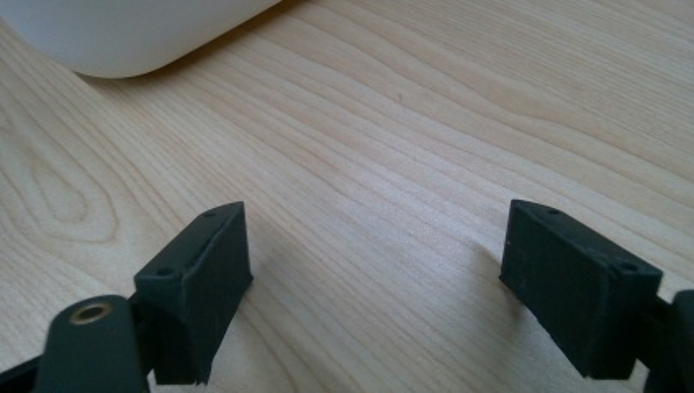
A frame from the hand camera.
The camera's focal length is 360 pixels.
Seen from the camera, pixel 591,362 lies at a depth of six centimetres.
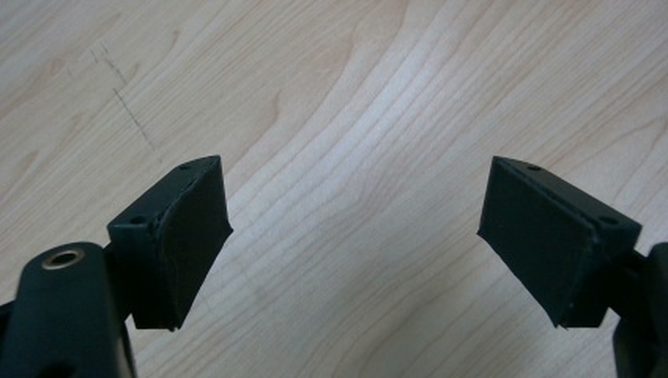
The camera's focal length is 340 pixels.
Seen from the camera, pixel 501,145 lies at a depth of fourteen centimetres.
